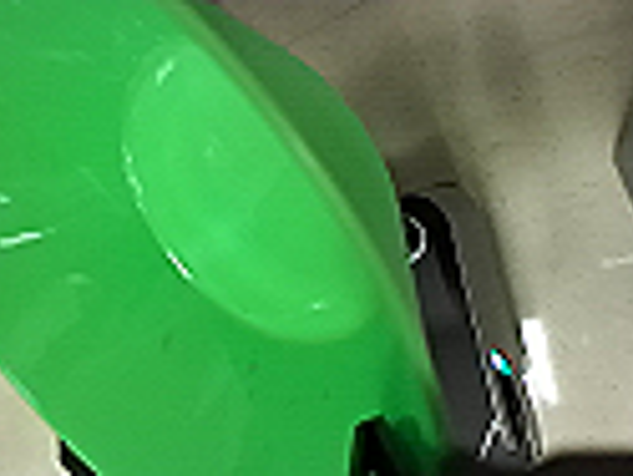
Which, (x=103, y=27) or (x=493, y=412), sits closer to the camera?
(x=103, y=27)

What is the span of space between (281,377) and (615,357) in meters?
0.678

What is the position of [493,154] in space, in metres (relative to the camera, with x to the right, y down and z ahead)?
(0.289, -0.137, 0.739)

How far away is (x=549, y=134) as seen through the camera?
27.86 inches

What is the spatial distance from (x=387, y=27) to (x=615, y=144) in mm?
420

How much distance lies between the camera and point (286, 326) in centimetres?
20.0

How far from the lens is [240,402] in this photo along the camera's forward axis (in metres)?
0.196

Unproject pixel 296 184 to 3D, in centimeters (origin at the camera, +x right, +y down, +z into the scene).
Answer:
(-0.8, -2.1, 18.0)

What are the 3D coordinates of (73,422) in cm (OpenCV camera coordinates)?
(-10.2, 7.8, 19.4)

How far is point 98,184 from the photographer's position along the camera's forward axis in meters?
0.201

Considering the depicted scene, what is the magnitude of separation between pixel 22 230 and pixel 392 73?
0.724 metres

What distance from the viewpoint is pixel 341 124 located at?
0.142m

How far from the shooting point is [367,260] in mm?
107

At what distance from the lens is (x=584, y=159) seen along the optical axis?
2.257ft

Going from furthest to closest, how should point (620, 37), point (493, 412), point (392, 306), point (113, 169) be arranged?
point (620, 37) → point (493, 412) → point (113, 169) → point (392, 306)

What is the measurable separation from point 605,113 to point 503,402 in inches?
18.91

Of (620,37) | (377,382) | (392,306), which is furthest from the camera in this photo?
(620,37)

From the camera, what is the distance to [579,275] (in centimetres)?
69.3

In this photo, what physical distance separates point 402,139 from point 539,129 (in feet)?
0.716

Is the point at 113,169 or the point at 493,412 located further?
the point at 493,412

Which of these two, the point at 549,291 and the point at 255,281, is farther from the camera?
the point at 549,291

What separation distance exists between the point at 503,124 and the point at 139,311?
68.7cm

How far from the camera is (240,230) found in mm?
198
